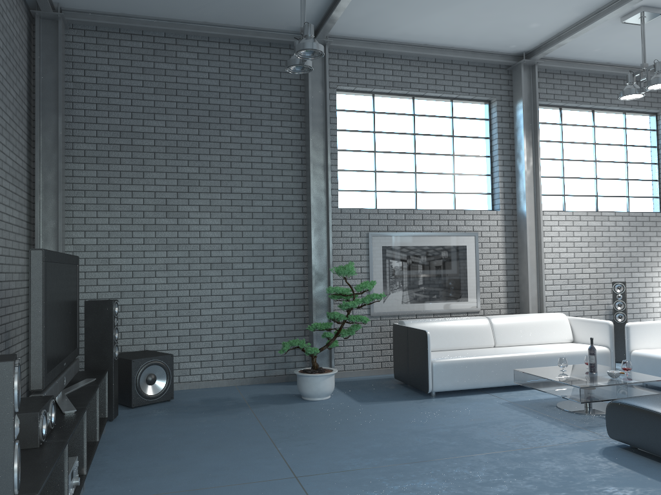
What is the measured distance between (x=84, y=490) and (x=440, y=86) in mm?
5959

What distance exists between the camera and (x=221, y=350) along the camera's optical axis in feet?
20.9

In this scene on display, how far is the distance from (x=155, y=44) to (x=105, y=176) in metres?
1.58

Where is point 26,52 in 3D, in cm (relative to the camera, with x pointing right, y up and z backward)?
(-302, 194, -568)

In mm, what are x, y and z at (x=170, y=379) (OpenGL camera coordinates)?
(-1582, -1307, -5667)

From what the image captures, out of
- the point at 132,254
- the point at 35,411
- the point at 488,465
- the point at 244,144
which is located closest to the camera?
the point at 35,411

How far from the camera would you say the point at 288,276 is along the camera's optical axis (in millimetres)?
6622

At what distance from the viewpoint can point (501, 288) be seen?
7405 mm

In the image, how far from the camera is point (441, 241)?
7177mm

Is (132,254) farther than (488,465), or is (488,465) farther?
(132,254)

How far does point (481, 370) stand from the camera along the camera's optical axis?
5720mm

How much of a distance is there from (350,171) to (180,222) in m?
2.17

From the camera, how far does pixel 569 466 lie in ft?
11.9

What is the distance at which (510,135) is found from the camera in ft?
24.8

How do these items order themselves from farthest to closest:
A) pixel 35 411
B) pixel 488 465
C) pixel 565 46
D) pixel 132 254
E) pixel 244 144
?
pixel 565 46 > pixel 244 144 > pixel 132 254 > pixel 488 465 > pixel 35 411

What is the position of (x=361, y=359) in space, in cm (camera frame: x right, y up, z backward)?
(37, -134, -682)

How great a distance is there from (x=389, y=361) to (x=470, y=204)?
7.68 feet

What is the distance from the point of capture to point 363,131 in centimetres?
716

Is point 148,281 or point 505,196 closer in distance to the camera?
point 148,281

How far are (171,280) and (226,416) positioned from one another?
186cm

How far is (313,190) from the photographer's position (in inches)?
257

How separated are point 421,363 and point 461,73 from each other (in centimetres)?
388

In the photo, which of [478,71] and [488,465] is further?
[478,71]
